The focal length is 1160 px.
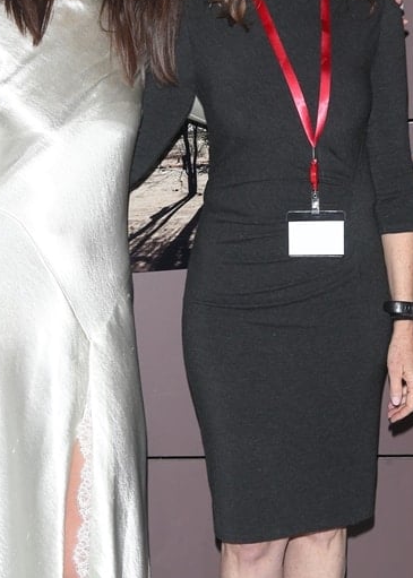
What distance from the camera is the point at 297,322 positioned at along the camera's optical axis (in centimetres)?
218

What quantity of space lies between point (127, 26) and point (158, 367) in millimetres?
895

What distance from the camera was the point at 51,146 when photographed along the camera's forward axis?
6.51ft

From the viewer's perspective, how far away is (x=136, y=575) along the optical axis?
6.92 ft

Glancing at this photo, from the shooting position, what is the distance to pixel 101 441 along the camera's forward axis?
80.5 inches

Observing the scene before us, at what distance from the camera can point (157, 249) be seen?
263 centimetres

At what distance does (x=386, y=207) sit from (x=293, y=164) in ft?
0.82

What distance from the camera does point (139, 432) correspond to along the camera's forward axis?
2.13m

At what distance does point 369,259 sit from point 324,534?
57 cm

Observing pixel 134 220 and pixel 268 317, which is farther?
pixel 134 220

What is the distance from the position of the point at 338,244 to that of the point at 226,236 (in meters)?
0.21

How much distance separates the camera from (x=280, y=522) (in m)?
2.24

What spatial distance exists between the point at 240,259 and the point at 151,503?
828mm

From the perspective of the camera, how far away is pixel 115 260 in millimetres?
2080

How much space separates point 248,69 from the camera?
2148 millimetres

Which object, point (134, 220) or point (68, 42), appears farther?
point (134, 220)

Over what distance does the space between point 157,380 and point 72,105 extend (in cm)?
89

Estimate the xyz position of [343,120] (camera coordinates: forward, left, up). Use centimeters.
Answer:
(218, -25, 31)

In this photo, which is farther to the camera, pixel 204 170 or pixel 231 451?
pixel 204 170

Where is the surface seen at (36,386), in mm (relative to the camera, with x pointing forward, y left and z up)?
(2000, 295, -169)

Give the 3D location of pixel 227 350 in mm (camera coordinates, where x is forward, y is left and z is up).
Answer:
(2197, -41, -116)
